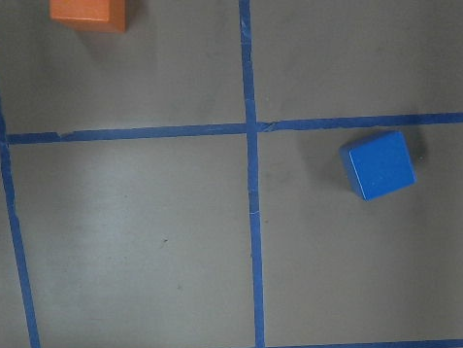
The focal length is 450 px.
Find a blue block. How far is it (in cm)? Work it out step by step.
Location: (376, 160)
Endpoints: (369, 137), (387, 192)
Size in pixels = sqrt((387 - 369)^2 + (192 - 137)^2) = 58 px
Real size ≈ 5.2 cm
Depth = focal length * real size / size in pixels = 450 * 5.2 / 58 = 40.3 cm
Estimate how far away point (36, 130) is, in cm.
44.2
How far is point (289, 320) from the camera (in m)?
0.489
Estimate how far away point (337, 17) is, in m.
0.418
